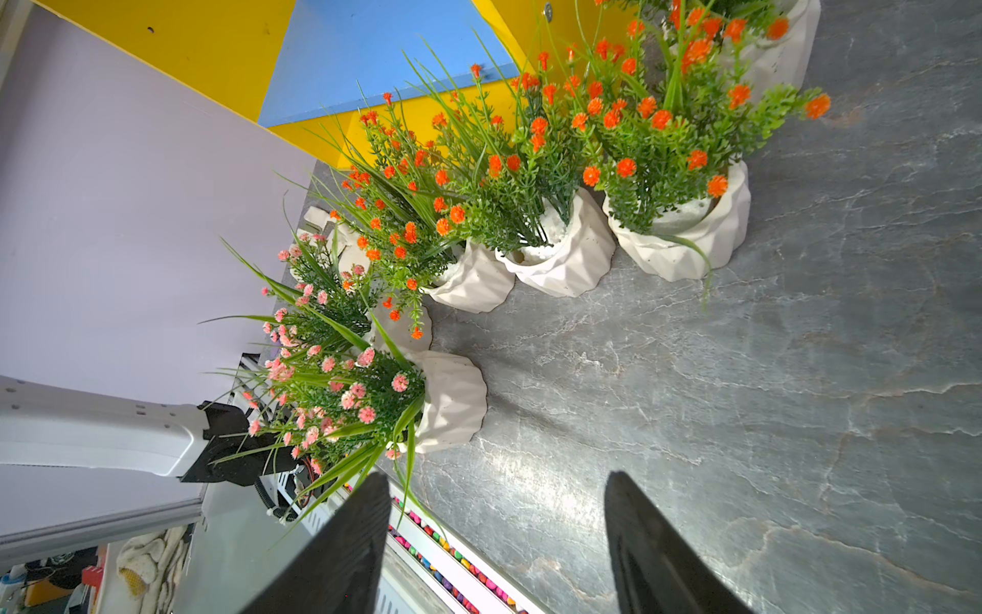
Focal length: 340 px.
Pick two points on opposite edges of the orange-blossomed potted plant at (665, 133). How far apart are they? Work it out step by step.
Physical span ≈ 11.3 cm
Endpoints: (584, 81), (748, 187)
Span in the image = √((748 − 584)² + (187 − 81)²) = 195 px
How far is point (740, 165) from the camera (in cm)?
20.1
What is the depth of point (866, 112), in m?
0.235
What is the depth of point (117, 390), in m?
0.583
